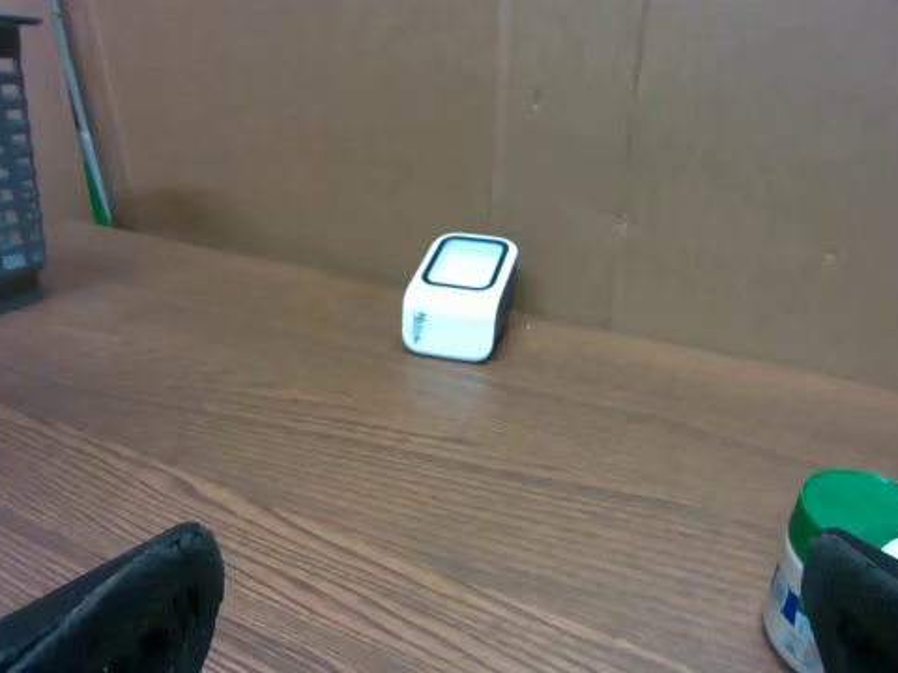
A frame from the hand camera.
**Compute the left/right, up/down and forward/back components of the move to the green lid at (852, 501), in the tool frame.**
right: 153 mm; down: 114 mm; forward: 149 mm

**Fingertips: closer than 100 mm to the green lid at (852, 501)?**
no

